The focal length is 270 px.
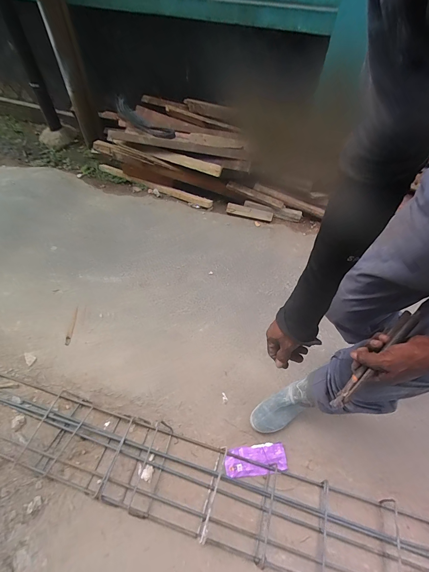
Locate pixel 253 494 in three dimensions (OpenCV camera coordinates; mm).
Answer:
(117, 629, 823)

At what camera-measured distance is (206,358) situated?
41.94 inches

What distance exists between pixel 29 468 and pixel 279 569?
776 mm

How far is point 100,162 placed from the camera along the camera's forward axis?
5.884ft

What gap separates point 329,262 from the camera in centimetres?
44.4

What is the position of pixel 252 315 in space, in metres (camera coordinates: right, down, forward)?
(0.163, 0.130, 1.183)

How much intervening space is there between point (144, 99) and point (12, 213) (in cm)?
100.1

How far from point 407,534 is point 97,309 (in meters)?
1.275

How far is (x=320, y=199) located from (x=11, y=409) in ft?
5.446

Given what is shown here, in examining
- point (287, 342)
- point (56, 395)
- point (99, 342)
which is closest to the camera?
point (287, 342)

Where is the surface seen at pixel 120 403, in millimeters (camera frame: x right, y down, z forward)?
(-334, 417, 969)

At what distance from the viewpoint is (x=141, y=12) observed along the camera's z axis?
1.437 metres

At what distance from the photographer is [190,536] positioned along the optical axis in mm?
759

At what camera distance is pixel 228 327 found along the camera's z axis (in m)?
1.150

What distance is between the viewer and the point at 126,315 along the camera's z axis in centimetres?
117.8

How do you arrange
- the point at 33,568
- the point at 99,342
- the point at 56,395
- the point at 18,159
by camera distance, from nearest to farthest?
the point at 33,568 → the point at 56,395 → the point at 99,342 → the point at 18,159

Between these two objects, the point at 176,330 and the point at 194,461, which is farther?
the point at 176,330

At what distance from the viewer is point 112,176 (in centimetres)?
173.6

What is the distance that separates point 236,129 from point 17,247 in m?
1.256

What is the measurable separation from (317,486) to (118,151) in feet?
5.964

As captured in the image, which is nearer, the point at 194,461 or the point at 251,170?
the point at 194,461

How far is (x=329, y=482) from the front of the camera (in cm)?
84.0

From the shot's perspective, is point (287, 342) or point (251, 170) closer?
point (287, 342)
